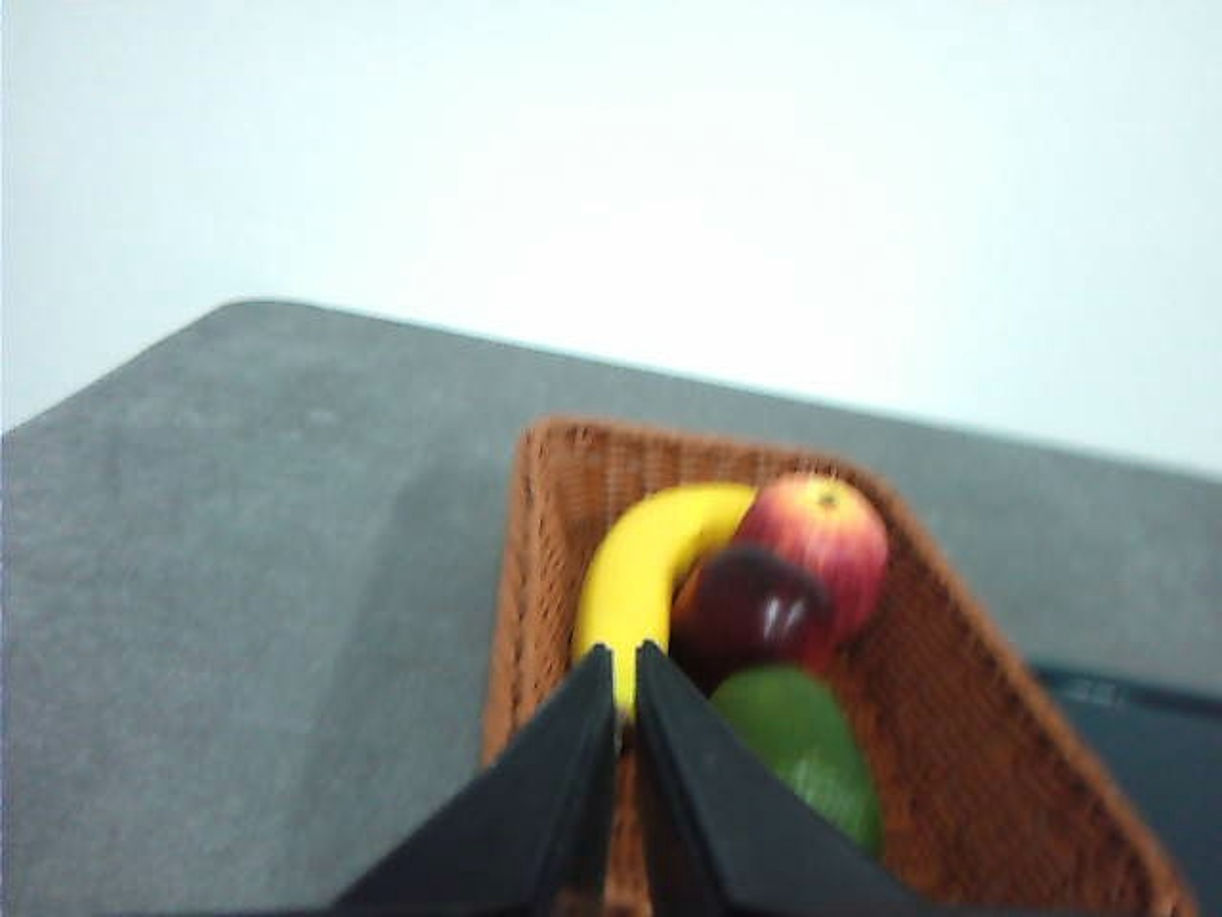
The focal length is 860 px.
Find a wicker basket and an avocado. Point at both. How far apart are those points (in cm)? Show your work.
Wicker basket: at (993, 726), depth ≈ 31.1 cm
Avocado: at (806, 742), depth ≈ 25.5 cm
Offset in the image plane ≈ 7.9 cm
Depth offset = 31.1 - 25.5 = 5.6 cm
Total distance = sqrt(offset in the image plane^2 + depth offset^2) = sqrt(7.9^2 + 5.6^2) = 9.7 cm
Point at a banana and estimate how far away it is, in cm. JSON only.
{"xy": [640, 562], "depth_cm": 35.7}
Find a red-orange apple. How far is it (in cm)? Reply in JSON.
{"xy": [821, 541], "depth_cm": 36.3}
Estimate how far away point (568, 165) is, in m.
0.67
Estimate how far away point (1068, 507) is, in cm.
65.8
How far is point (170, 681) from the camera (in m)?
0.32
